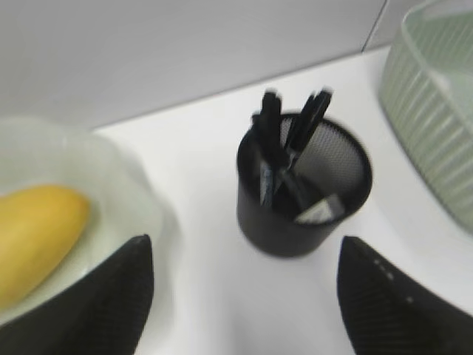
[INFO] the mango depth: 24 cm
[INFO] the mango sideways correction: left by 13 cm
